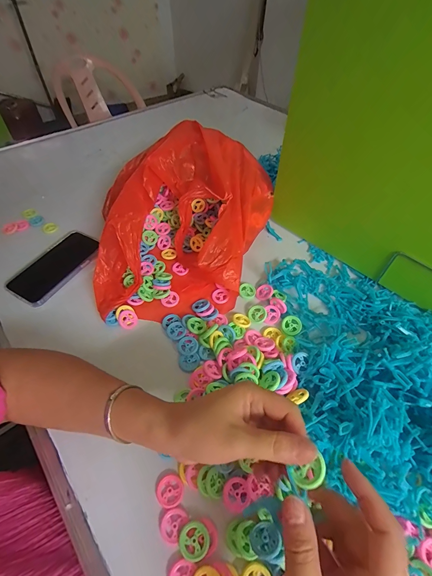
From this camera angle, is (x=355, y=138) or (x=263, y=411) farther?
(x=355, y=138)

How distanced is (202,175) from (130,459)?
495 millimetres

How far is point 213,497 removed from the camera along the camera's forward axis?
29.5cm

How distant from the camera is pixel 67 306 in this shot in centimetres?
46.8

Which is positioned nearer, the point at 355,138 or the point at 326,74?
the point at 326,74

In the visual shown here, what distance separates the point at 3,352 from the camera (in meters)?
0.319

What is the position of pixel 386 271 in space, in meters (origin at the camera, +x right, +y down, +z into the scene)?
(0.277, -0.027, 0.449)

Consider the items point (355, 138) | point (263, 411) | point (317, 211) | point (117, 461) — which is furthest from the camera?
point (317, 211)

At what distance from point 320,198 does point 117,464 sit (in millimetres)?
546

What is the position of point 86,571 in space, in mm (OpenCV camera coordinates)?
(-127, 278, 271)

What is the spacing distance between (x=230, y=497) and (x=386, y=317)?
0.322 m

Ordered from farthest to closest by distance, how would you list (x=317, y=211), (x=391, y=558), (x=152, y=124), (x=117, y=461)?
(x=152, y=124) > (x=317, y=211) > (x=117, y=461) > (x=391, y=558)

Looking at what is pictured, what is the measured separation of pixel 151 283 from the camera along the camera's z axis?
471mm

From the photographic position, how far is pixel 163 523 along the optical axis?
28.6cm

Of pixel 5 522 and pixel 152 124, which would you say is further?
pixel 152 124

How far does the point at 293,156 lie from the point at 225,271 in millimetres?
250

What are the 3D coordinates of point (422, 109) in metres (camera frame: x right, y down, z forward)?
(0.320, -0.277, 0.429)

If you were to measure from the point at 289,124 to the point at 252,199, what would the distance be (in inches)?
5.18

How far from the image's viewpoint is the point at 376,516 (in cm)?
18.1

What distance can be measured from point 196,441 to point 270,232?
43.1 cm

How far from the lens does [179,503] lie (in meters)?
0.296

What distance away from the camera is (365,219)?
54.9 centimetres

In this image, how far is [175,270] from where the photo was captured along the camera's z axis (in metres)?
0.499
